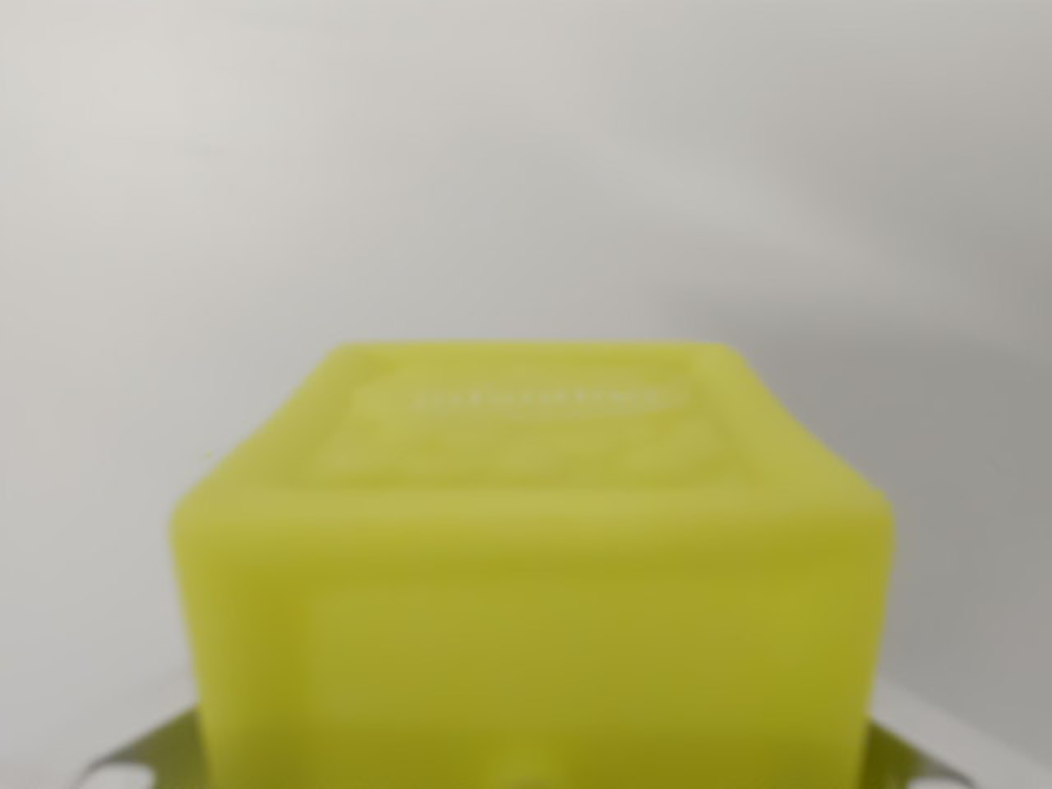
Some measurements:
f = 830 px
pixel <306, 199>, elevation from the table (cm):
0
